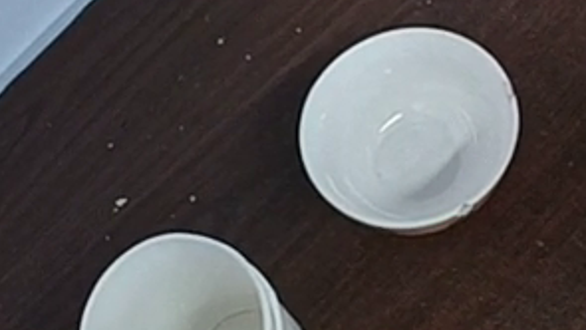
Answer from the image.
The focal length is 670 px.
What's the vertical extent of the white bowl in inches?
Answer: 2.4 inches
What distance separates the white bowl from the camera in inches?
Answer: 15.4 inches
